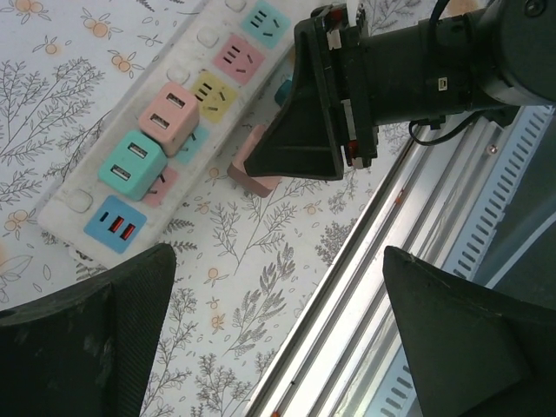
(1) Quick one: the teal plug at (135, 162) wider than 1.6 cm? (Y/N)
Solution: Y
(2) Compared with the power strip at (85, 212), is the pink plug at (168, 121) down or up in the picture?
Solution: up
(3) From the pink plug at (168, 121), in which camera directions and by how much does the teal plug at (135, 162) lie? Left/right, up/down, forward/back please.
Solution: 2 cm to the left, 3 cm down, 1 cm back
